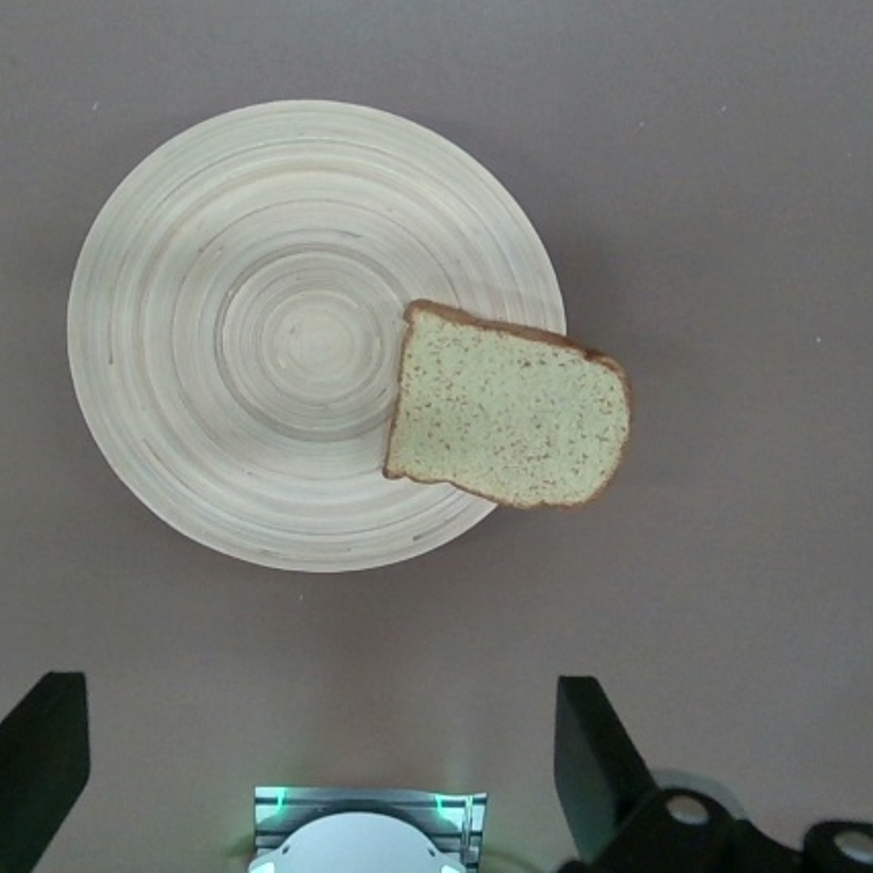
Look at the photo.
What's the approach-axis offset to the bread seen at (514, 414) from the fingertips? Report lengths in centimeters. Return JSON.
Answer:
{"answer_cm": 31.8}
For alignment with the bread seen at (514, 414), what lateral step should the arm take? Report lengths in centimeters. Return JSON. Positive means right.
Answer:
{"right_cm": 9.3}
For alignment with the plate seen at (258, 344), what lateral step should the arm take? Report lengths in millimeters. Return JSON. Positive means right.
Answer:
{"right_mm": -65}
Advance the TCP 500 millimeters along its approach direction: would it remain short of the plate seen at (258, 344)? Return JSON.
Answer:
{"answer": false}
